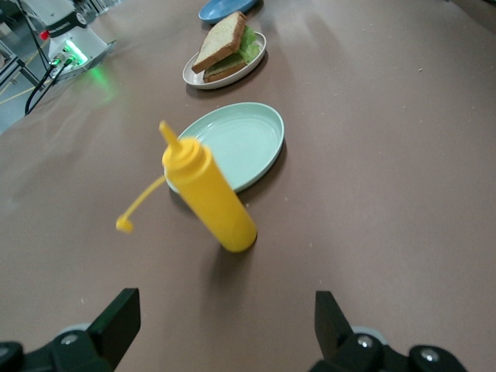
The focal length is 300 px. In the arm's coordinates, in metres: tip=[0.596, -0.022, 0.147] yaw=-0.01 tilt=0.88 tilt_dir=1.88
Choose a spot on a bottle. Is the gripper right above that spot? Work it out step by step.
Bottle: pixel (194, 172)
Going straight down, the gripper lands at: (295, 352)
Offset right in the picture ≈ -0.041 m
Offset up in the picture ≈ 0.116 m
Picture right, in the arm's axes = (cos(yaw), sin(yaw)) = (cos(-0.01), sin(-0.01)) = (1.000, -0.010)
Picture up, in the arm's axes = (-sin(yaw), cos(yaw)) = (0.010, 1.000)
Move = offset right × picture right + offset up × picture up = -0.041 × (1.000, -0.010) + 0.116 × (0.010, 1.000) = (-0.040, 0.116) m
New position = tip + move = (0.596, -0.022) + (-0.040, 0.116) = (0.556, 0.094) m
Length of the move = √((-0.040)² + 0.116²) = 0.123 m
Lined up (within 0.02 m)? 0.123 ≥ 0.02, so no
